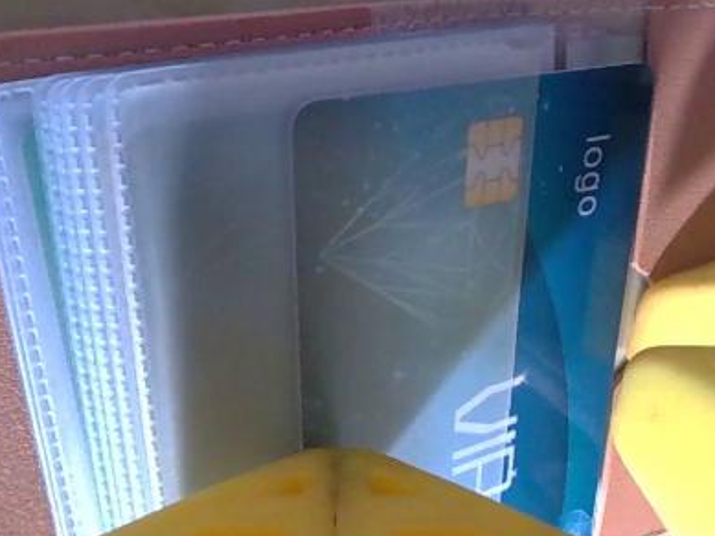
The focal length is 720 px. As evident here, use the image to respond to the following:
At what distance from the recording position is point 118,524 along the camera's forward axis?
0.09m

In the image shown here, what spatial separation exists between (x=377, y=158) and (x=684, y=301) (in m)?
0.06

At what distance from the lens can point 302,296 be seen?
0.277ft

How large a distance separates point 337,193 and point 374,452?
33 millimetres

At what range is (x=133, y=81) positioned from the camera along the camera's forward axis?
2.68 inches

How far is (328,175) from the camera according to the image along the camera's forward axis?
80mm

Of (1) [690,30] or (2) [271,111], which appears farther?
(1) [690,30]

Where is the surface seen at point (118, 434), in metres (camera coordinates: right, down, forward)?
(-0.028, 0.019, 0.084)

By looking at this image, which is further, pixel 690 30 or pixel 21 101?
pixel 690 30

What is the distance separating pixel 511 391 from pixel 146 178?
0.204ft

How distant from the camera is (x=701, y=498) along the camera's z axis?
8.6 centimetres

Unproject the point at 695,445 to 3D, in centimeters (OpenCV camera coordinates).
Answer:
(3.9, 2.0, 8.6)

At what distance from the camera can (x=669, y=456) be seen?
0.09 meters

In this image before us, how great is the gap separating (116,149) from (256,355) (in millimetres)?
29

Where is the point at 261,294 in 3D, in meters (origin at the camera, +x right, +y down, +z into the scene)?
(-0.011, 0.003, 0.082)

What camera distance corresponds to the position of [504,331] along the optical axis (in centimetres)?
10.2

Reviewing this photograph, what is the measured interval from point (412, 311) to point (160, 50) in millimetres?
44

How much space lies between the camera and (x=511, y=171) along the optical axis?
93 millimetres

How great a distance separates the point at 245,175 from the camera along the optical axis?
7.6 centimetres

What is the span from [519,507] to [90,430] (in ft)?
0.22
